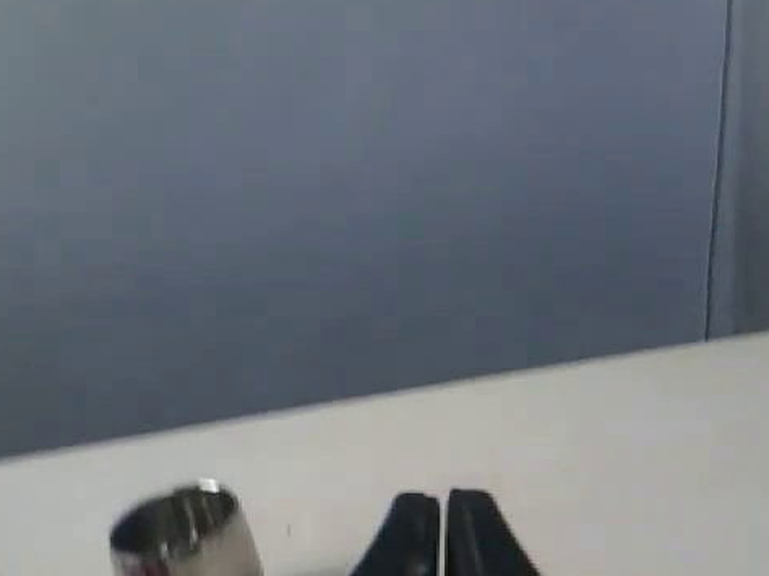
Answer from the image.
### Suppose someone nudged the cup farther from the gripper. In the camera's view, would it shift right or left?
(a) left (b) right
a

### If the gripper is at the image centre, which way, right or left, must it move in the image to reach the cup?
(a) left (b) right
a

